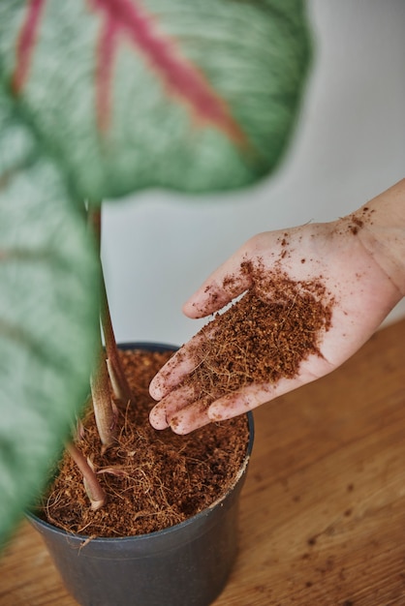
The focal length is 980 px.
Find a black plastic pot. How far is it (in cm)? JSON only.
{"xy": [152, 554], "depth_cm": 64.0}
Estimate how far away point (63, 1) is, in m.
0.434
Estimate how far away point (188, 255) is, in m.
0.906
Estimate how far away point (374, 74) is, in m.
0.877
